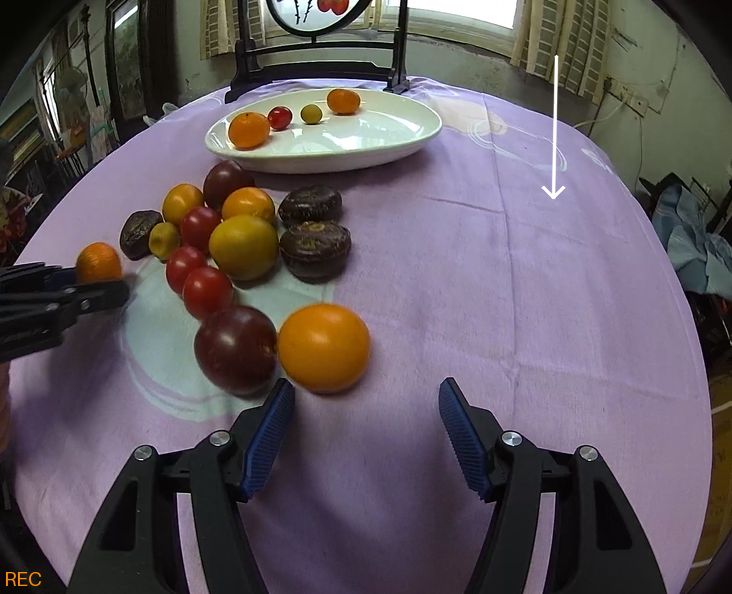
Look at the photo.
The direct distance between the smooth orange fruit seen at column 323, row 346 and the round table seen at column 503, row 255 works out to 14 centimeters.
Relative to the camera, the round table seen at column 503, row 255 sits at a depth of 18 centimeters.
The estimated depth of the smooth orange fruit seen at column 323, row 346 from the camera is 10 centimeters.
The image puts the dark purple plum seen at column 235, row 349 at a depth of 10 centimeters.
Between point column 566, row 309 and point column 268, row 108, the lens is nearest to point column 566, row 309.
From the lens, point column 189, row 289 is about 12 centimeters away.
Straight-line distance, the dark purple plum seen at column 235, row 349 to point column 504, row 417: 12 centimeters.
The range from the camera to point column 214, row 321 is 11 centimeters.
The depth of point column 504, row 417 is 11 centimeters.
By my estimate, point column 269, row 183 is 22 centimeters from the camera.
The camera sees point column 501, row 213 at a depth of 21 centimeters.
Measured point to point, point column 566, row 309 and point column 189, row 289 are 22 centimeters apart.
